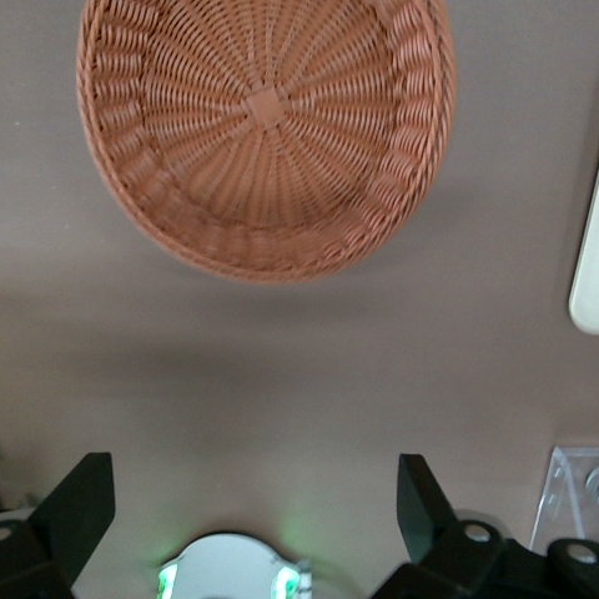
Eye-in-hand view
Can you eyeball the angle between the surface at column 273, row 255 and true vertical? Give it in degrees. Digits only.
34
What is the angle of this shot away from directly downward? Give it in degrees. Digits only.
23
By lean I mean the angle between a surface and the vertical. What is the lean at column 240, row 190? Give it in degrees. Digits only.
87
